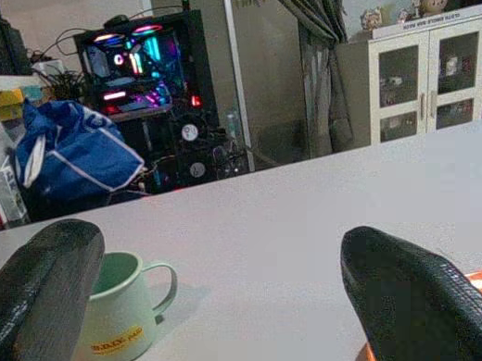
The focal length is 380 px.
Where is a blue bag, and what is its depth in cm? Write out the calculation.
Position in the image: (73, 155)
Edges: (19, 142), (143, 165)
Apparent span = √((143 - 19)² + (165 - 142)²) = 126 px
Physical span ≈ 26.9 cm
Depth = focal length · physical span / apparent span = 380 · 26.9 / 126 = 81.1 cm
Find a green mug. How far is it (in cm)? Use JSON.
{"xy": [119, 331], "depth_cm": 32.2}
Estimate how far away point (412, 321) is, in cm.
7.1
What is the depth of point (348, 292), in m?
0.099
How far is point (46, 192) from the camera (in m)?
0.828
